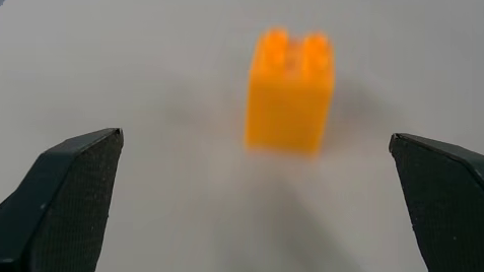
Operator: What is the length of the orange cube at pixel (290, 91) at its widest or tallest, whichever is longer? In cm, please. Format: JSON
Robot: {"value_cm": 4.9}
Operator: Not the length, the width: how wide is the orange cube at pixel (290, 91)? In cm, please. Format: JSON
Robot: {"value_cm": 3.4}
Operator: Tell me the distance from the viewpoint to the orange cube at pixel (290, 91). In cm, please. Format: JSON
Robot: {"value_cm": 16.0}
